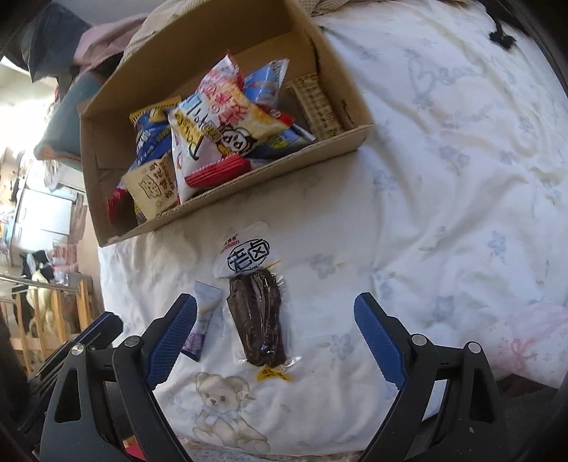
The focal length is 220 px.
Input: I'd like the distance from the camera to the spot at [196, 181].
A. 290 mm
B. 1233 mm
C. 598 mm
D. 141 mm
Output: D
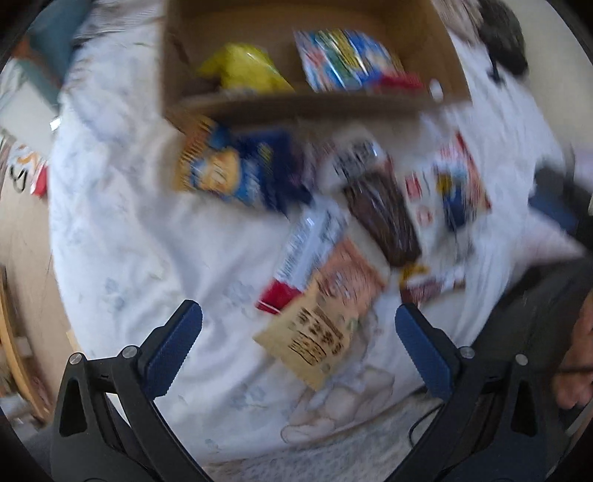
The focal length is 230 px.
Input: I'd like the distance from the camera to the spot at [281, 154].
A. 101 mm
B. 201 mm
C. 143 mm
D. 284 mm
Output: C
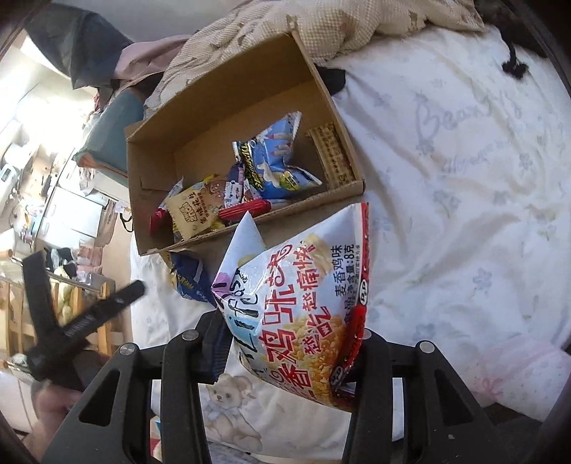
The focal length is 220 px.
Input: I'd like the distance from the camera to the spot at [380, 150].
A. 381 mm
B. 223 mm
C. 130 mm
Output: B
